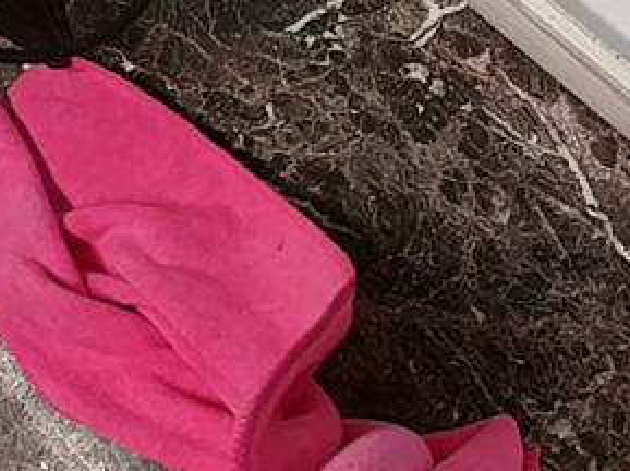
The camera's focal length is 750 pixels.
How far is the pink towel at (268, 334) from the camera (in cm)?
35.5
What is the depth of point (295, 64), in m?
0.413
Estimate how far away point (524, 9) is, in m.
0.325
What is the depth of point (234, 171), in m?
0.374
